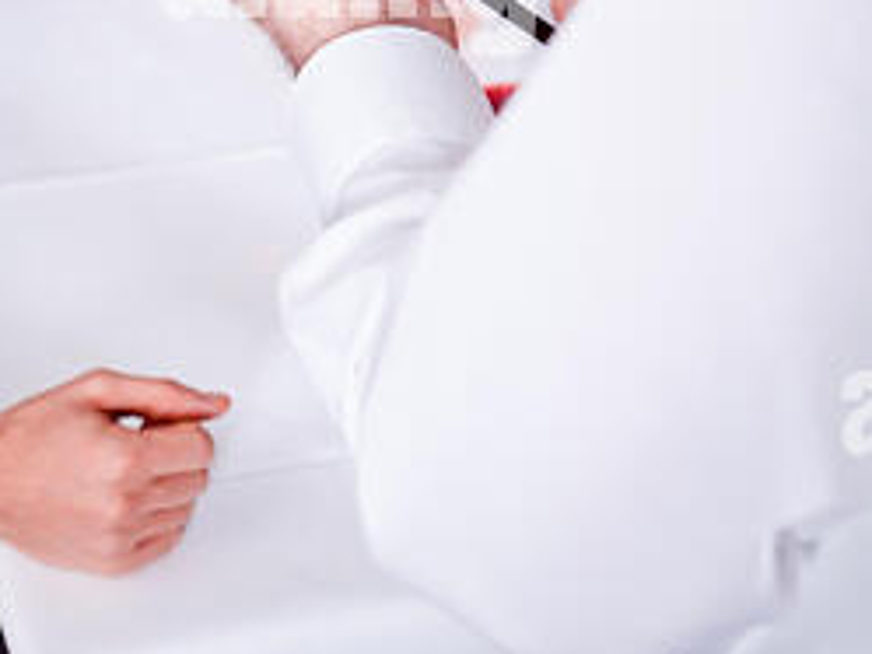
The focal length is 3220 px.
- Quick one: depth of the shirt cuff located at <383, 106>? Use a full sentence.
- The range from the camera to the shirt cuff located at <383, 106> is 1.44 m.
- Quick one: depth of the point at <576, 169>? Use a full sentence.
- The range from the camera to the point at <576, 169> is 1.26 m.
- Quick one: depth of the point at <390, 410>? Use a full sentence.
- The range from the camera to the point at <390, 410> is 1.34 m.
